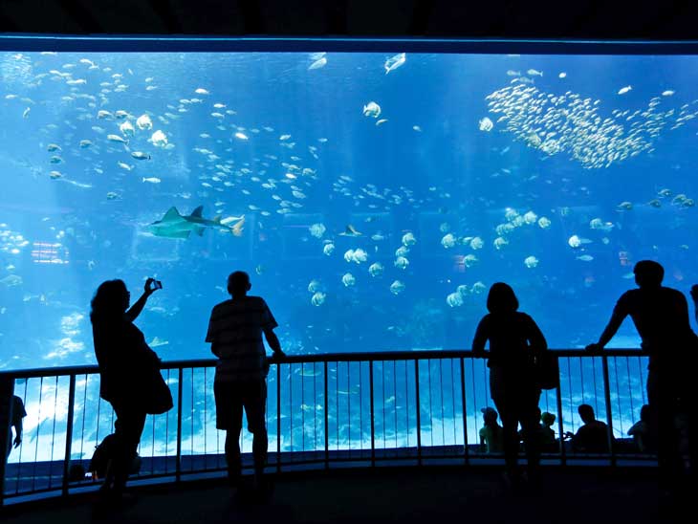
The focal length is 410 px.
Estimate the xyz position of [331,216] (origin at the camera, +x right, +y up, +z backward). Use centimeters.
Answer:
(-242, 620, -5666)

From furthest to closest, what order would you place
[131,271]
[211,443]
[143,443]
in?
1. [131,271]
2. [143,443]
3. [211,443]

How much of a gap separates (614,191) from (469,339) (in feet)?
124

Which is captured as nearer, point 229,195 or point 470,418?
point 470,418

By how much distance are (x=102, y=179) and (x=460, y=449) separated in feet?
217

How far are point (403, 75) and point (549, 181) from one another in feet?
85.4

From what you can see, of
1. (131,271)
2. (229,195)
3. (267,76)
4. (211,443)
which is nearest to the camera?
(211,443)

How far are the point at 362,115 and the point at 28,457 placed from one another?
45328 millimetres

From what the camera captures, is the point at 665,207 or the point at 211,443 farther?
the point at 665,207

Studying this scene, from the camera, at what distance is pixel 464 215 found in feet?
183

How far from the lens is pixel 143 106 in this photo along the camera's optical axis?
50938 mm

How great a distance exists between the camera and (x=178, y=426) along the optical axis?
370cm

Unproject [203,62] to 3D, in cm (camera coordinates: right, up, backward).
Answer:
(-1419, 1940, -4038)

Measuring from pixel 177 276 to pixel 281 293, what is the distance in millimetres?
14180

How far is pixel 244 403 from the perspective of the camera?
10.3ft

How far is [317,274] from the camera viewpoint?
190 ft

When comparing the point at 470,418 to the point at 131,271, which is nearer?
the point at 470,418

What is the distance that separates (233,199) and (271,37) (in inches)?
2409

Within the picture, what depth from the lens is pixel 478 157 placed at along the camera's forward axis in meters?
56.0

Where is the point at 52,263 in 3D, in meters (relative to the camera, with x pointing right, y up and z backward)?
(-45.10, -0.22, -63.03)

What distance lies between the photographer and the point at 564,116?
48156mm

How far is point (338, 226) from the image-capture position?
55.2 meters

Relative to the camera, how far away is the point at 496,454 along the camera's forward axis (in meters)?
3.92
